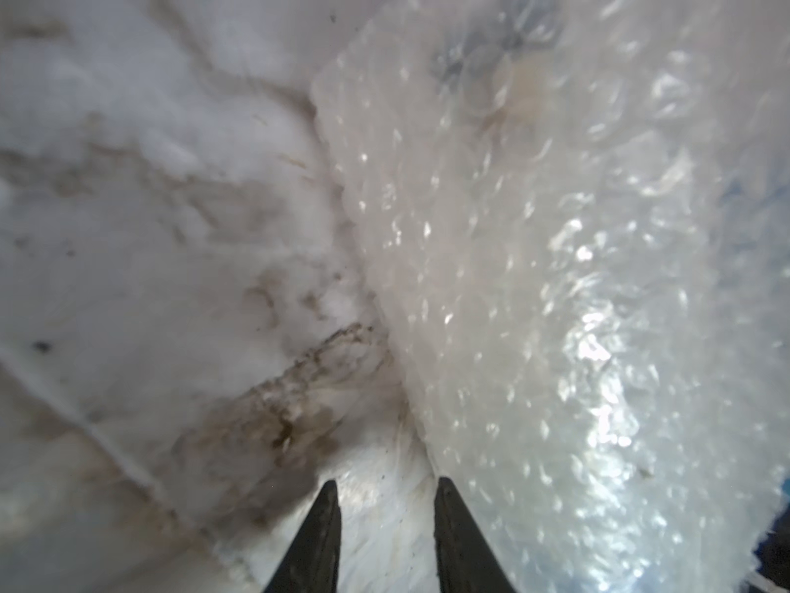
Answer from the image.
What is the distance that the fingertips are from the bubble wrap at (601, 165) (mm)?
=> Looks like 92 millimetres.
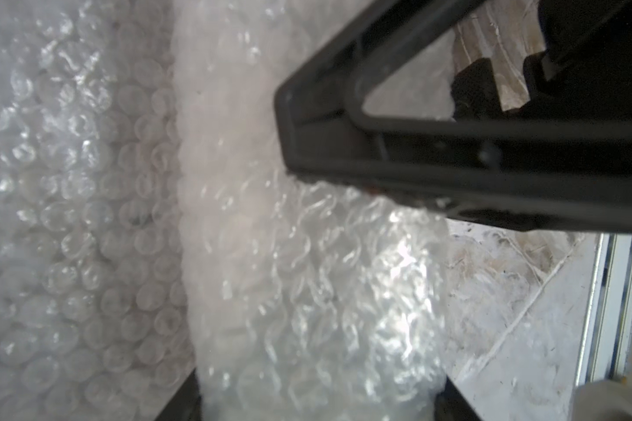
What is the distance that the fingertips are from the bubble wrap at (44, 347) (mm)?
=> Looks like 89 millimetres.
